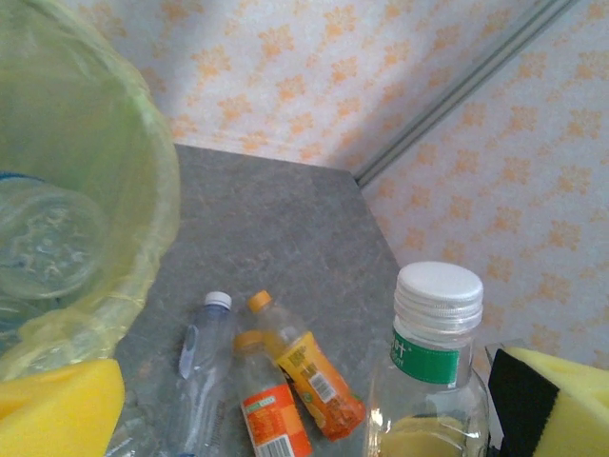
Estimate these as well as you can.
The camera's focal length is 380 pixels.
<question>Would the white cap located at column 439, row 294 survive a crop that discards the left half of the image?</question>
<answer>yes</answer>
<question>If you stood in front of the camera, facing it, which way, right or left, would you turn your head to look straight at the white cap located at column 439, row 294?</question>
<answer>left</answer>
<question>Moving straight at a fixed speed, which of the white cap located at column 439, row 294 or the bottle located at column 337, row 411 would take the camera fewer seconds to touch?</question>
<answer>the white cap</answer>
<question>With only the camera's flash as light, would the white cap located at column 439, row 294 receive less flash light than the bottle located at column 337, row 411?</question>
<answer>no</answer>
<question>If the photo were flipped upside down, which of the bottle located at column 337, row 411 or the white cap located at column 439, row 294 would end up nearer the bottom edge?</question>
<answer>the white cap</answer>
